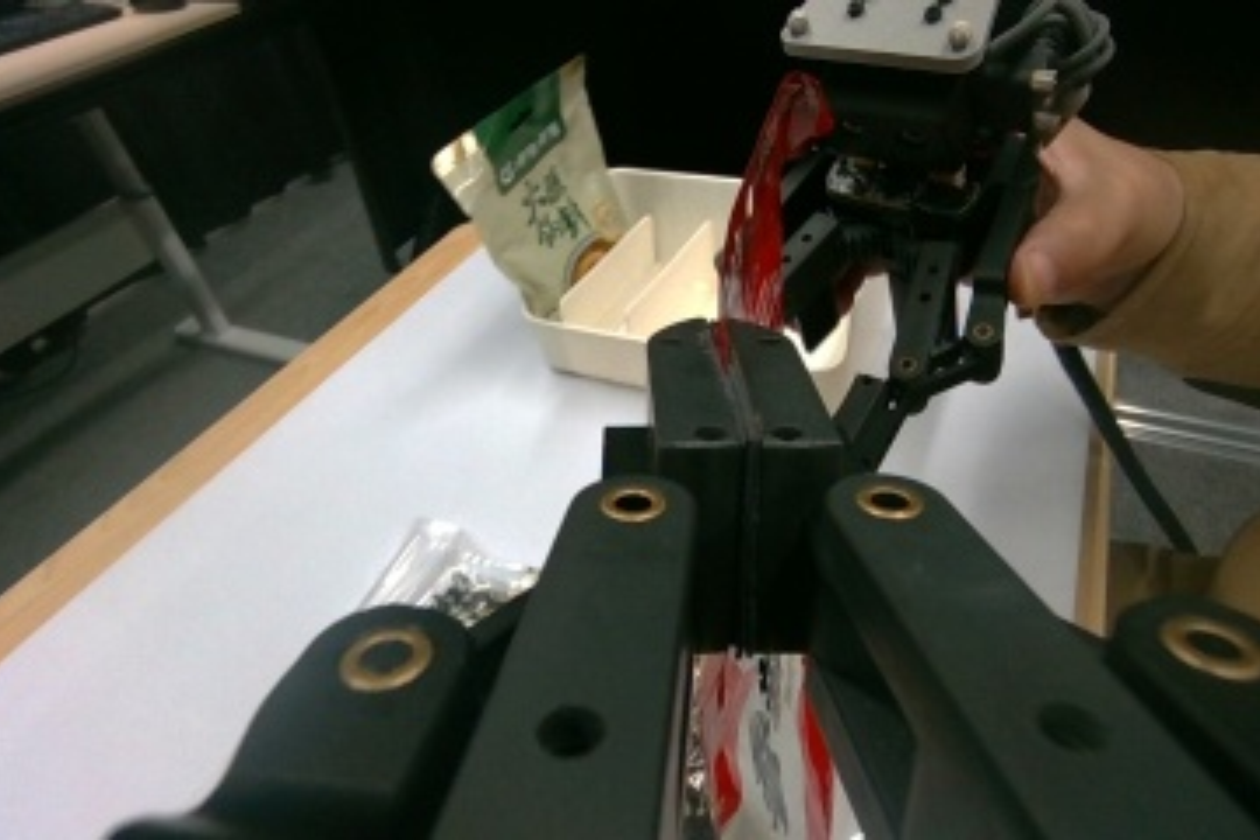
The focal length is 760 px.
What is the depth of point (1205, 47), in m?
0.642
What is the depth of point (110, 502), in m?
1.516
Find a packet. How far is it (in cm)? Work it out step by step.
Position in the image: (523, 166)
Opposite edges: (502, 105), (602, 253)
Size in pixels = √((602 − 502)² + (253 − 105)²) = 179 px
Physical size ≈ 12.4 cm
Distance from the camera = focal length × physical size / size in pixels = 760 × 12.4 / 179 = 52.6 cm
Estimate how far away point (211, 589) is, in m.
0.425
